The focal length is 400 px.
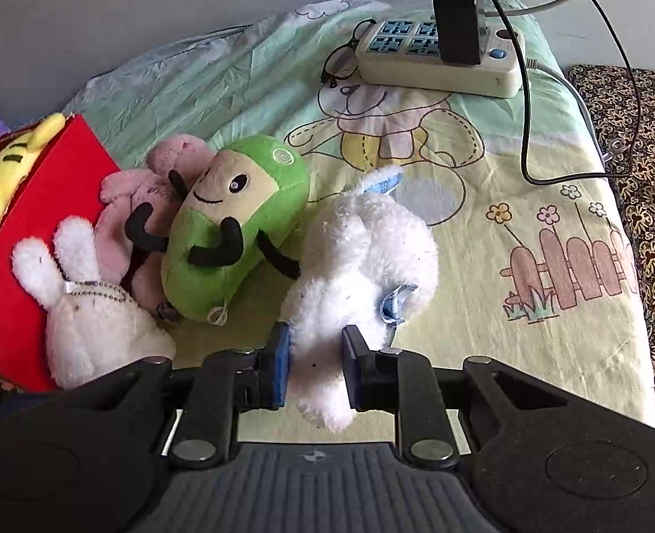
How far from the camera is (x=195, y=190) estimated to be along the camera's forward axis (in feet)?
0.830

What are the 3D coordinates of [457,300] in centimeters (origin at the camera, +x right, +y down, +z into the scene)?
(7.9, 2.2, 23.8)

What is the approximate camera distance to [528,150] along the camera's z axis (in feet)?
0.932

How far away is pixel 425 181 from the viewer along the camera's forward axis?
293mm

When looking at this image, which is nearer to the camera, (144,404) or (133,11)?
(144,404)

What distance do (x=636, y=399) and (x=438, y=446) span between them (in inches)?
7.94

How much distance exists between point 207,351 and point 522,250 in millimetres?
217

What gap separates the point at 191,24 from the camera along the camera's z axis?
0.547 meters

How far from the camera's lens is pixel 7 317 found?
0.197 meters

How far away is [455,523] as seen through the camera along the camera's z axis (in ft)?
0.141

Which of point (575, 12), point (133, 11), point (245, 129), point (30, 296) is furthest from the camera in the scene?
point (133, 11)

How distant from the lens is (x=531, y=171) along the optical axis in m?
0.273

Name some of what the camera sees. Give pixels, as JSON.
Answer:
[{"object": "soft white plush", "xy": [365, 250]}]

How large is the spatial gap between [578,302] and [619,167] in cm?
31.0

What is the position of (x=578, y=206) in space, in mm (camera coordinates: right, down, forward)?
(178, -39, 246)

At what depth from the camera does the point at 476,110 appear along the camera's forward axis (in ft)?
1.053

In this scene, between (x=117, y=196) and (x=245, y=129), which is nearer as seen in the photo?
(x=117, y=196)

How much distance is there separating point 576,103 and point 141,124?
0.494 metres
